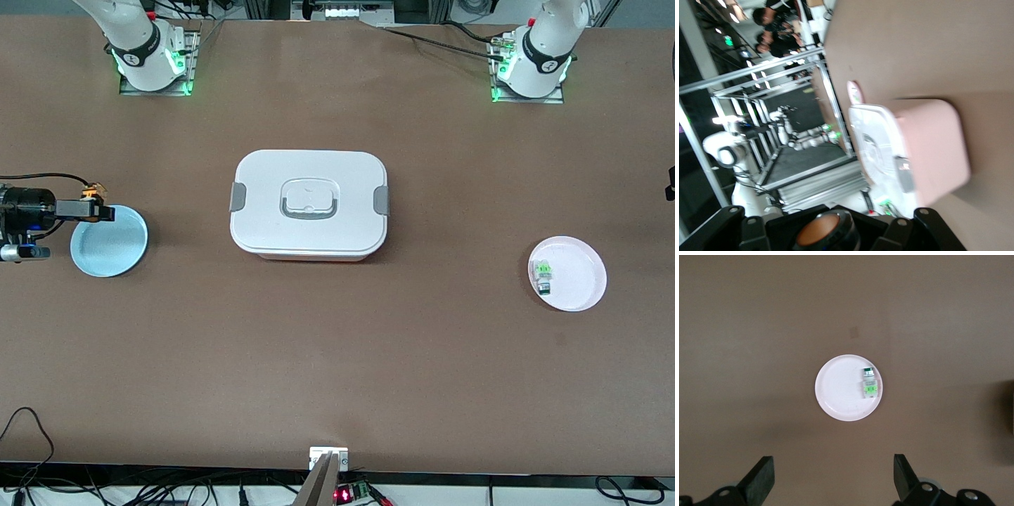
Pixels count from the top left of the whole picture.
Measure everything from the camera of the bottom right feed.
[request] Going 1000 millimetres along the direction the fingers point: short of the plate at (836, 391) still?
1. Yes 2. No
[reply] 2
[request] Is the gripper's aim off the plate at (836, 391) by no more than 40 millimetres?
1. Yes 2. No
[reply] 1
